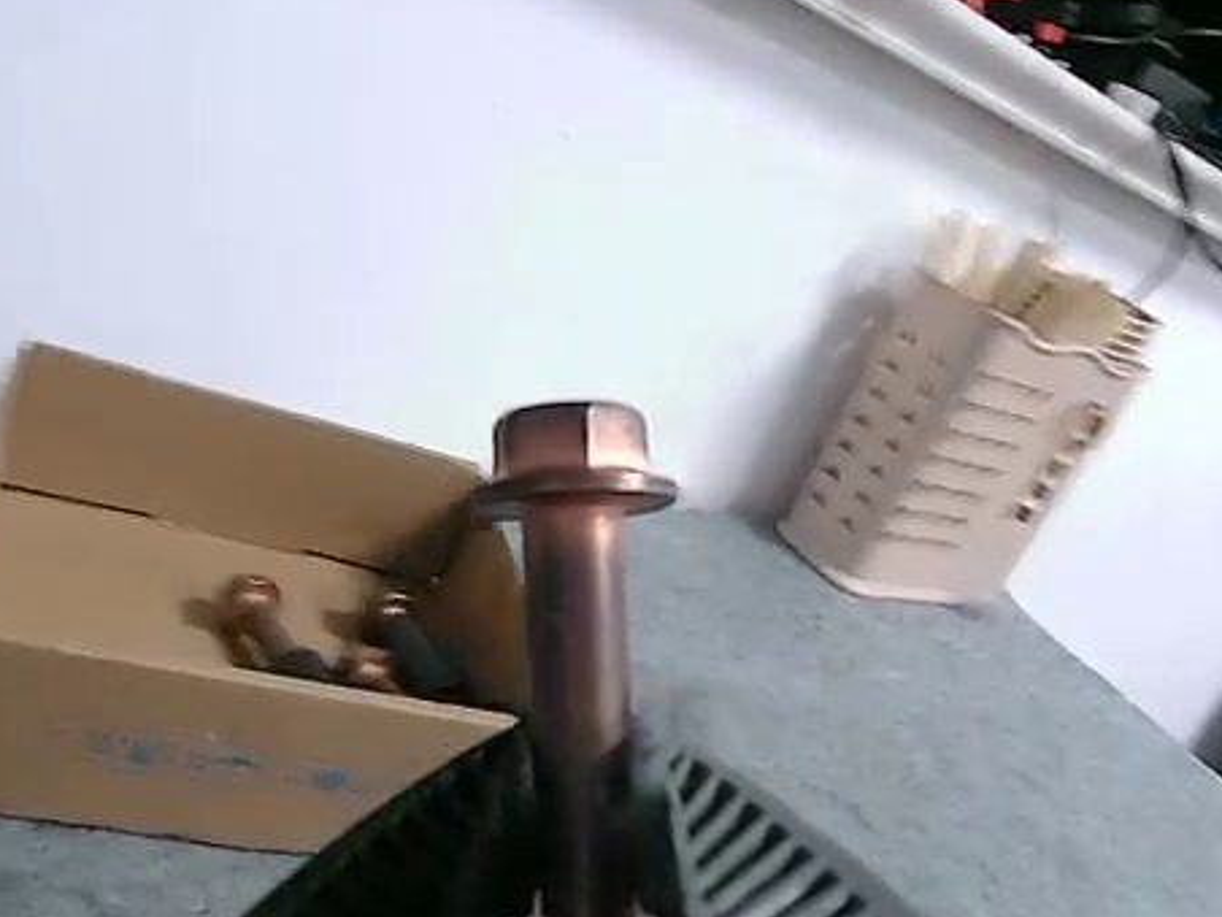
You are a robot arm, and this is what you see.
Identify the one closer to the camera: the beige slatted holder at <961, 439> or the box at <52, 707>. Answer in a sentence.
Comparing how far the beige slatted holder at <961, 439> and the box at <52, 707> are from the camera, the nearer is the box.
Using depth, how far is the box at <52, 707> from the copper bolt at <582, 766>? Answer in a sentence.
The 3D distance between the box at <52, 707> and the copper bolt at <582, 766> comes to 0.195 m.
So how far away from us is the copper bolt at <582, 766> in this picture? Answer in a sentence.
The estimated depth of the copper bolt at <582, 766> from the camera is 0.116 m.
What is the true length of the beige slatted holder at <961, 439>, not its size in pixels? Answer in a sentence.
The length of the beige slatted holder at <961, 439> is about 0.203 m.
